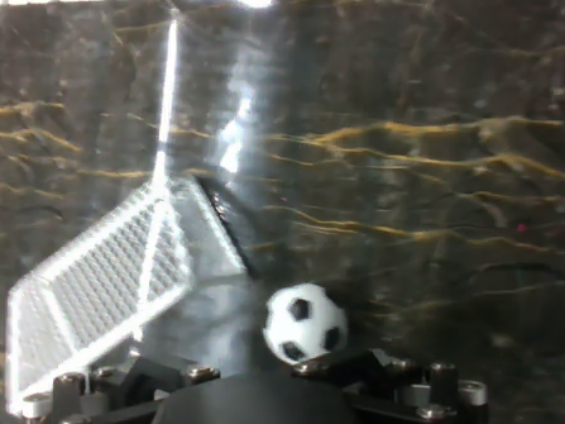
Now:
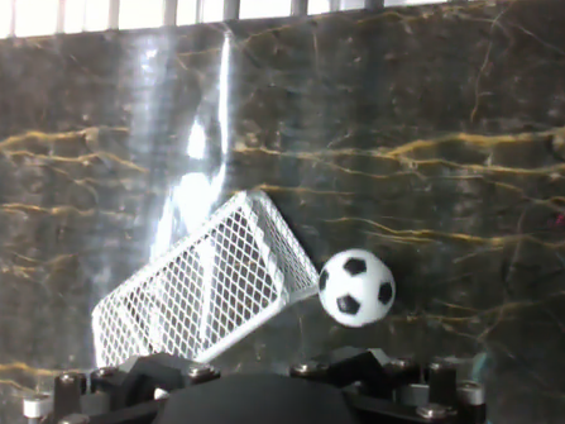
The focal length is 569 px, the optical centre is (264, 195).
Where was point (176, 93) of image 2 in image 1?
[111, 69]
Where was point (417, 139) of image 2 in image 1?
[345, 127]
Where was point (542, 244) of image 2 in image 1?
[466, 241]
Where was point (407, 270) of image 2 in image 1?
[330, 262]
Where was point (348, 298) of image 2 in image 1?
moved
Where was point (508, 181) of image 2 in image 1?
[433, 173]
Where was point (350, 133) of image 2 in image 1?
[280, 118]
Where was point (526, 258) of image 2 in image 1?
[448, 255]
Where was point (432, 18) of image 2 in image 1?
[365, 1]
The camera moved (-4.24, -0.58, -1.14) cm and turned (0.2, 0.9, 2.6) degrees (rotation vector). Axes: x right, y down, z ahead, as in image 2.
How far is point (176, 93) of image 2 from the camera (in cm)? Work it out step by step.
Same point in image 1: (111, 69)
Lens distortion: small
With the camera's turn undone = (111, 69) rotated by (-0.2, -0.9, -2.6) degrees = (96, 78)
Shift in x = 96 - 176 = -80 px
Pixels from centre = 96 - 264 = -168 px
Depth = (focal length * move right - pixels from centre * move ahead) / shift = (569 * (-4.24) - (-168) * (-1.14)) / (-80) = (-2412.56 - 191.52) / (-80) = -2604.08 / (-80) = 32.6 cm
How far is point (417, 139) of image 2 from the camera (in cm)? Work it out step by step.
Same point in image 1: (345, 127)
Lens distortion: small
With the camera's turn undone = (345, 127) rotated by (-0.2, -0.9, -2.6) degrees = (333, 126)
Shift in x = 333 - 417 = -84 px
Pixels from centre = 333 - 264 = 69 px
Depth = (focal length * move right - pixels from centre * move ahead) / shift = (569 * (-4.24) - 69 * (-1.14)) / (-84) = (-2412.56 - (-78.66)) / (-84) = -2333.9 / (-84) = 27.8 cm
